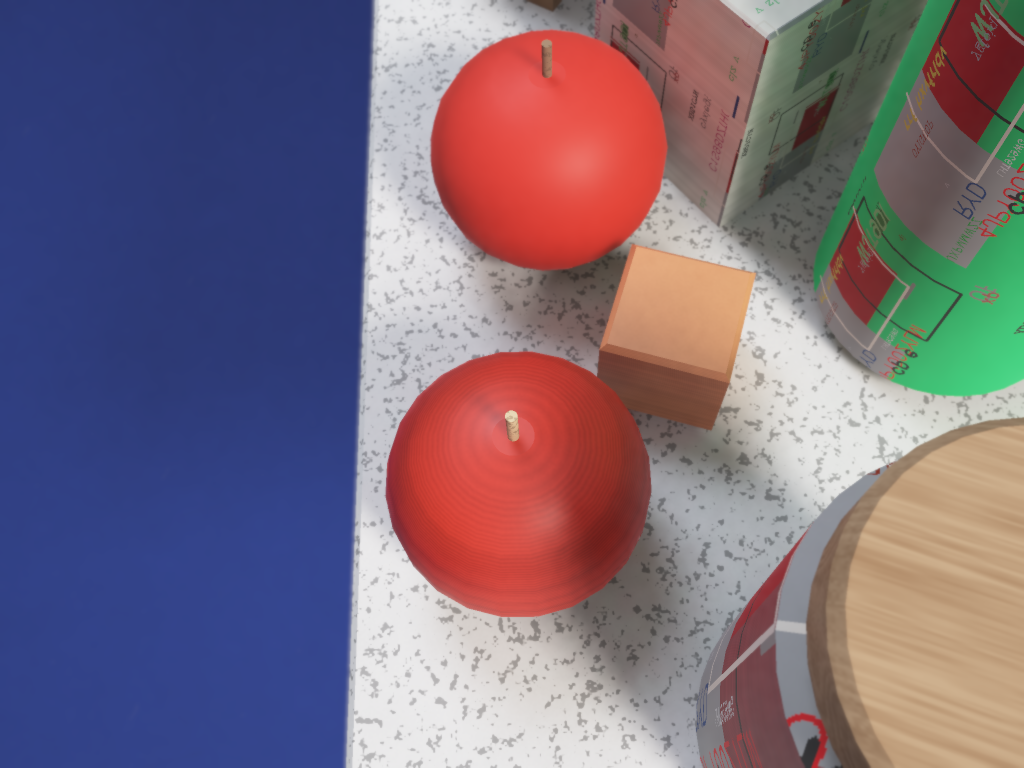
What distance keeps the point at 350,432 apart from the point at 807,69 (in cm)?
86.8

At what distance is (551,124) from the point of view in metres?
0.23

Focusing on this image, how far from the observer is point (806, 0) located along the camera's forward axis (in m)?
0.22

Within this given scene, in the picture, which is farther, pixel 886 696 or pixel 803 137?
pixel 803 137

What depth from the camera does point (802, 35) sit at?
0.742 ft

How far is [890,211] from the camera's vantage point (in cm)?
21.4

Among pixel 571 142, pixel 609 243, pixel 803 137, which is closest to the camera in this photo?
pixel 571 142

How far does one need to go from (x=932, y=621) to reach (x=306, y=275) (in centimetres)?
108.7

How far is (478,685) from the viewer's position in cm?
23.1

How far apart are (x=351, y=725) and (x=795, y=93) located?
0.643 ft

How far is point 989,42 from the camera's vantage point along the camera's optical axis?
16.7cm

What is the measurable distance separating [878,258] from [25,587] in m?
1.01

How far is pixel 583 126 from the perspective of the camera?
233 millimetres

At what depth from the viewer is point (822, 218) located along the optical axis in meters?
0.29

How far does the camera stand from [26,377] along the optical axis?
3.634ft

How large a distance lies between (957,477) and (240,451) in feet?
3.27

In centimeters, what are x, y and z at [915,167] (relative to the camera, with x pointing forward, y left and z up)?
(20.0, -8.5, 4.6)

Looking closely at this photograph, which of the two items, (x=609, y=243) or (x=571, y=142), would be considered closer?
(x=571, y=142)

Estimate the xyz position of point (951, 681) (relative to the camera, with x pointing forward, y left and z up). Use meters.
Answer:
(0.118, -0.055, -0.037)

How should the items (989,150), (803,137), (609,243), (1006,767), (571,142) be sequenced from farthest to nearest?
1. (803,137)
2. (609,243)
3. (571,142)
4. (989,150)
5. (1006,767)

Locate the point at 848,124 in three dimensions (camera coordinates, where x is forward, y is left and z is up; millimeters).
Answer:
(288, -102, 79)

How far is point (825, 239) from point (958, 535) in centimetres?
14.9
